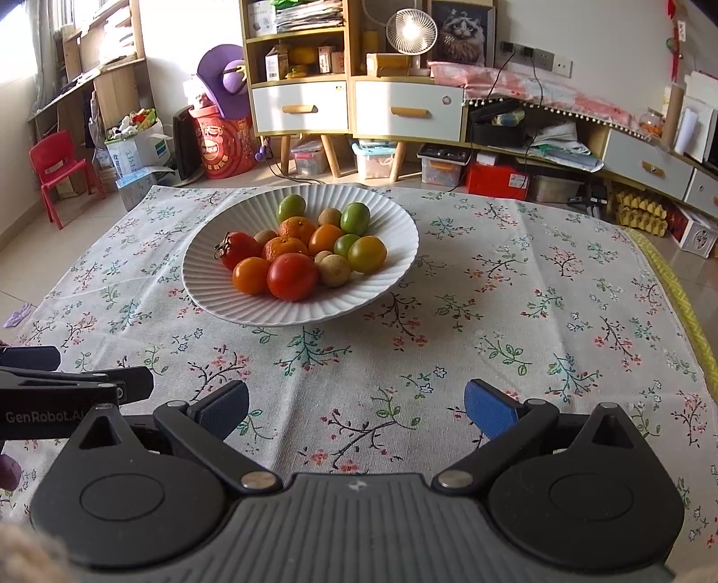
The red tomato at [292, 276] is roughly 0.038 meters across.
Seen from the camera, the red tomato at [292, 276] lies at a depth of 0.240 meters.
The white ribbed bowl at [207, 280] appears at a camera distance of 0.258 meters.
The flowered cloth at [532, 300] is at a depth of 0.266 meters.
